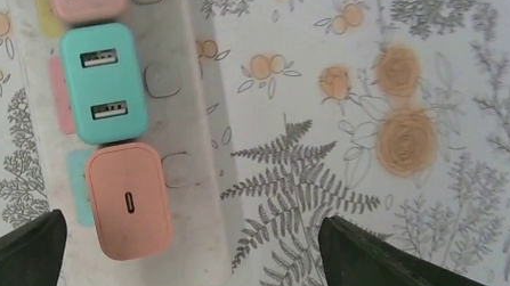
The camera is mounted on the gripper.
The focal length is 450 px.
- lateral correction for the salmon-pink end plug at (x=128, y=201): Left: 23mm.
